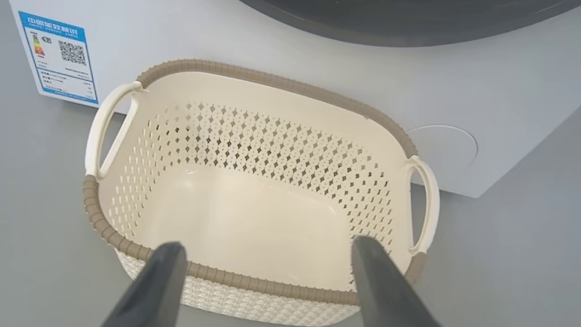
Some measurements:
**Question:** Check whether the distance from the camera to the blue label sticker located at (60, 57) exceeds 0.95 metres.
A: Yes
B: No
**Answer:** B

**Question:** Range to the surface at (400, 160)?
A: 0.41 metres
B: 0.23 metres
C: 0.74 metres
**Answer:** A

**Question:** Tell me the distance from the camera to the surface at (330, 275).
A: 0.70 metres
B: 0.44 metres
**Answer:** B

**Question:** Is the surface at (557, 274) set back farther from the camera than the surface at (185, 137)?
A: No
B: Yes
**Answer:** B

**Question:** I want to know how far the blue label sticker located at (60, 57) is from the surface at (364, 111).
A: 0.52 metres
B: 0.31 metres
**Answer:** B

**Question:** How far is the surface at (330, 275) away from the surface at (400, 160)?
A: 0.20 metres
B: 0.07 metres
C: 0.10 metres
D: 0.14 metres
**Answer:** D

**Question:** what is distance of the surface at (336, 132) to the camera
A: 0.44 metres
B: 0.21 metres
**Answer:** A

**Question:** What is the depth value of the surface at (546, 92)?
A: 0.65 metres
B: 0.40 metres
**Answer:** B

